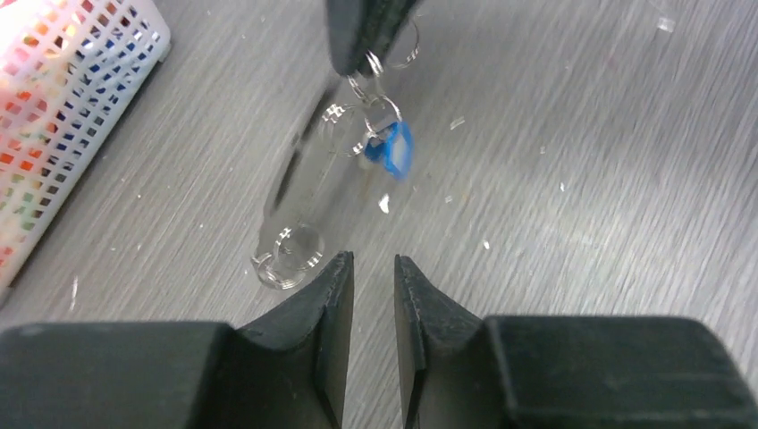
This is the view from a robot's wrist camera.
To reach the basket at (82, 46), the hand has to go left.
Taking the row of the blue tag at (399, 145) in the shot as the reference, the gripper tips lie below it.
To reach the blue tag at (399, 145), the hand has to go right.
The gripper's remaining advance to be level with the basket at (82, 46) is 18 cm.
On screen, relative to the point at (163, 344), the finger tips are higher.
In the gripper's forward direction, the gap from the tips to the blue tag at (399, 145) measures 4 cm.
